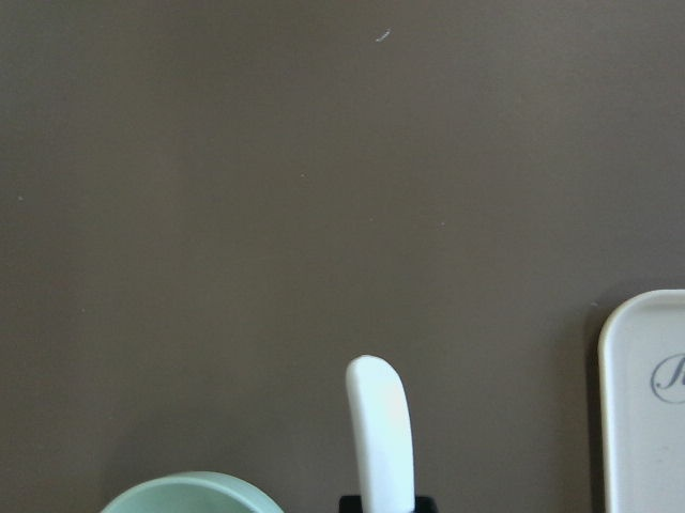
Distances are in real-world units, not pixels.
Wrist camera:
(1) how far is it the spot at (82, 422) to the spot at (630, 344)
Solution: approx. 35.0 cm
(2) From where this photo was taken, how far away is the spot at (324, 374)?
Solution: approx. 31.0 cm
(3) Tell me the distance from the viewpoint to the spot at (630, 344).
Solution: approx. 27.8 cm
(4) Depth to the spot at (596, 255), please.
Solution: approx. 28.7 cm
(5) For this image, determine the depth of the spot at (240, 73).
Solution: approx. 33.3 cm
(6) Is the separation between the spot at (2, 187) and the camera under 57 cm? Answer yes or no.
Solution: yes
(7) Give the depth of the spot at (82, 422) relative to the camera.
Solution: approx. 33.6 cm
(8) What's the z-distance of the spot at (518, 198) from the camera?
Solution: approx. 29.6 cm
